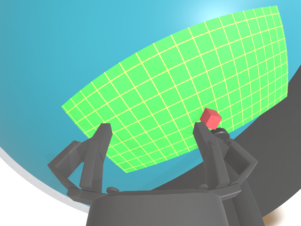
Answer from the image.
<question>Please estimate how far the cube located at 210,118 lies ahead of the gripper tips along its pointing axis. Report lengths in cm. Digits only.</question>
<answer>13.0</answer>
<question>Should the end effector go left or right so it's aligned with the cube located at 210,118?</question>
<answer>right</answer>
